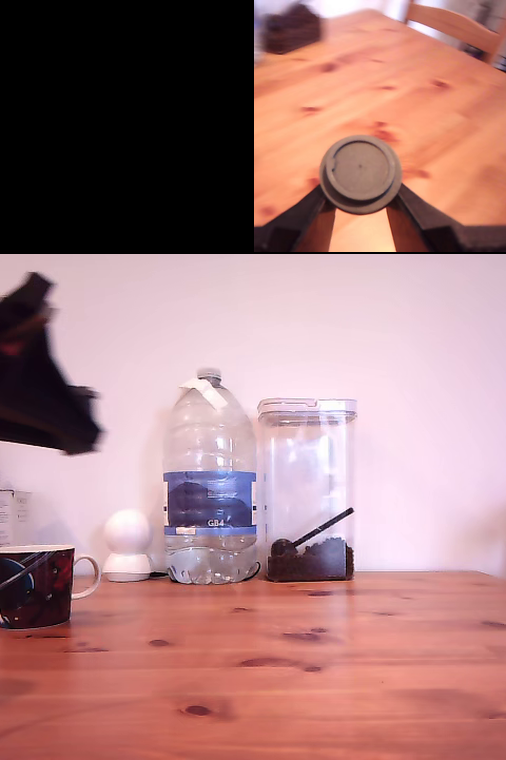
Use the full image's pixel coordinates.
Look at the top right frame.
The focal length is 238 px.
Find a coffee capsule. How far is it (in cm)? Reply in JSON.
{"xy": [360, 173], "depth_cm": 9.9}
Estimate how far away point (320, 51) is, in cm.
57.7
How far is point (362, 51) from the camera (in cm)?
58.3
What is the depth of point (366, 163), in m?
0.102
